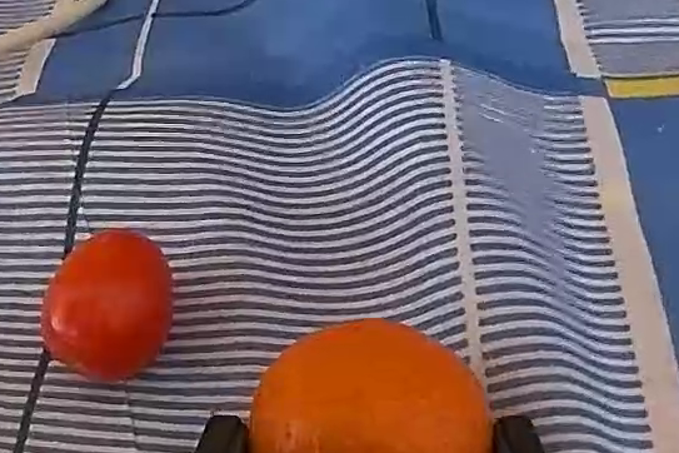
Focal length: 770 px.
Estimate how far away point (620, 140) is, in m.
0.18
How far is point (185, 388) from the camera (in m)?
0.15
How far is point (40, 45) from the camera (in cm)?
23.0
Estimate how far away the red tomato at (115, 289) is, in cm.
15.5
